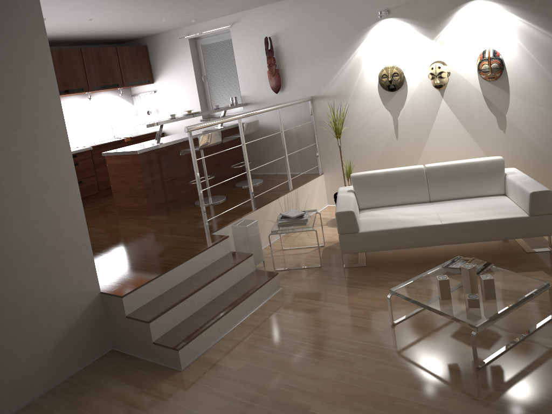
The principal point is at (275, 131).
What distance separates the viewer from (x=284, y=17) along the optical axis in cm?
626

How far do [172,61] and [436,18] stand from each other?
4.17 meters

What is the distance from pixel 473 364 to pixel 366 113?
137 inches

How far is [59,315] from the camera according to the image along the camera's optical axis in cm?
325

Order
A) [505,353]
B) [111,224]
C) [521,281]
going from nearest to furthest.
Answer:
[505,353] < [521,281] < [111,224]

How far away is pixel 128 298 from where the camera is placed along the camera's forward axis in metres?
3.42

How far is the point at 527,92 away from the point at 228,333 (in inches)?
147

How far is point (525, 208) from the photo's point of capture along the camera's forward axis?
155 inches

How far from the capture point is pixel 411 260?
4.28 m

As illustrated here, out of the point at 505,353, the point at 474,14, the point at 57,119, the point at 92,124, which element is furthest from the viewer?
the point at 92,124

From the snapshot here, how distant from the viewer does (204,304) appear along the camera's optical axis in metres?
3.70

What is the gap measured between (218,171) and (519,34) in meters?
4.02

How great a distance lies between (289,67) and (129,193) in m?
2.61

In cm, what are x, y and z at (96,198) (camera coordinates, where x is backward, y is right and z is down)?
(-690, -263, 98)

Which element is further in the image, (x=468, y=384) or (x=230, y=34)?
(x=230, y=34)

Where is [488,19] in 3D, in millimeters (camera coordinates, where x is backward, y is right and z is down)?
(-4903, 2203, -1167)

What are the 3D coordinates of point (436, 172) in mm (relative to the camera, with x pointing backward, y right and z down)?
(-4593, 1560, 402)

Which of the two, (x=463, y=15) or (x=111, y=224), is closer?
(x=463, y=15)

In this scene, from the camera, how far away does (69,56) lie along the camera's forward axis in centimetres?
666

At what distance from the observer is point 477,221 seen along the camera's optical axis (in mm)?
3954

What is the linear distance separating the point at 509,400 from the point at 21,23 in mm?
3666

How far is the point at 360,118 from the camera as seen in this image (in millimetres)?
5916

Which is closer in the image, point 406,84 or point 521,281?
point 521,281
